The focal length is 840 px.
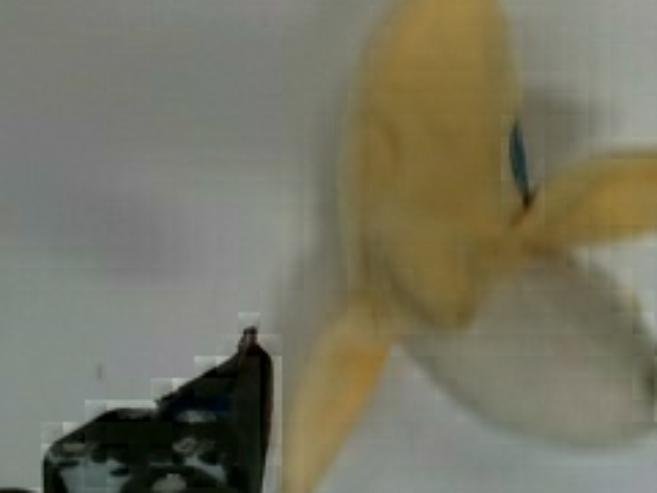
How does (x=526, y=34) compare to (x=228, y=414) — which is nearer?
(x=228, y=414)

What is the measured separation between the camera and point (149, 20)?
0.654ft

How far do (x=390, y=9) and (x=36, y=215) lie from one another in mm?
98

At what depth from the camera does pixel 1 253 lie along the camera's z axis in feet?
0.655

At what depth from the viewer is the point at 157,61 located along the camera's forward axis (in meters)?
0.201

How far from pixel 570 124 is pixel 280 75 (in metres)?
0.072

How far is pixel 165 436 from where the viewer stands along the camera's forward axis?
11.5cm

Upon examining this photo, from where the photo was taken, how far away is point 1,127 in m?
0.199

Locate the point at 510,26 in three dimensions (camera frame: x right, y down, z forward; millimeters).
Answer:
(44, -53, 205)

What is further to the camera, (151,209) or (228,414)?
(151,209)

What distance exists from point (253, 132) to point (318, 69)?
22mm

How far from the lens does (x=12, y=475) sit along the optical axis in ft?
0.657

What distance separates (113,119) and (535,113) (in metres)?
0.102

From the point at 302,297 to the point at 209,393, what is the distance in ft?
0.268

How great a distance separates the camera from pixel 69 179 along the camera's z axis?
0.656ft

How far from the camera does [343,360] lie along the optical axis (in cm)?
20.7

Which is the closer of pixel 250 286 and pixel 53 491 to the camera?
pixel 53 491

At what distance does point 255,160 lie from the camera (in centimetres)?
20.5

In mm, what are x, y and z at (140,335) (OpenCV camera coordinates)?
(-45, 21, 201)

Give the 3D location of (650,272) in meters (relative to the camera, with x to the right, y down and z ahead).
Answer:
(0.078, 0.006, 0.208)

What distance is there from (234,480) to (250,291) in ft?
0.312
